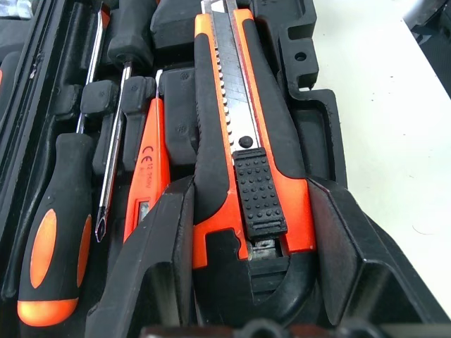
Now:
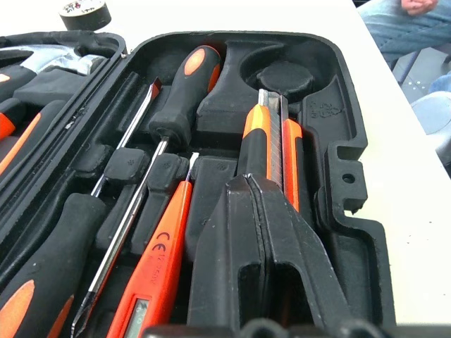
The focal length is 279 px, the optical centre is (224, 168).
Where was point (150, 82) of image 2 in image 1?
[97, 9]
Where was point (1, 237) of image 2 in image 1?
[13, 184]
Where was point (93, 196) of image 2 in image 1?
[78, 133]
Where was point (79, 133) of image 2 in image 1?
[45, 79]
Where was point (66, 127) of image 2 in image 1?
[31, 77]
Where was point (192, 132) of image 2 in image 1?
[152, 51]
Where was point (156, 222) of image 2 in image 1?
[139, 140]
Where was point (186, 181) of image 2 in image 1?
[156, 98]
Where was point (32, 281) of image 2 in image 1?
[51, 209]
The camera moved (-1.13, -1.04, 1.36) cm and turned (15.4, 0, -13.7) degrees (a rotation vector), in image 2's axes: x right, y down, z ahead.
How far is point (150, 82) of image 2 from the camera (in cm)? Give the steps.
In image 1: (97, 9)
Lens distortion: small
Without the rotation = (97, 9) rotated by (-15.4, 0, 13.7) degrees = (140, 75)
Disparity in x = 140 − 150 = -10 px
Pixels from centre = 140 − 224 = -84 px
Depth = (focal length × move right − pixels from centre × move ahead) / disparity = (279 × (-1.13) − (-84) × 1.36) / (-10) = (-315.27 − (-114.24)) / (-10) = -201.03 / (-10) = 20.1 cm
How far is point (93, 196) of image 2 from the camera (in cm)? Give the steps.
In image 1: (78, 133)
Lens distortion: small
Without the rotation = (78, 133) rotated by (-15.4, 0, 13.7) degrees = (83, 174)
Disparity in y = 174 − 196 = -22 px
Pixels from centre = 174 − 168 = 6 px
Depth = (focal length × move down − pixels from centre × move ahead) / disparity = (279 × (-1.04) − 6 × 1.36) / (-22) = (-290.16 − 8.16) / (-22) = -298.32 / (-22) = 13.6 cm
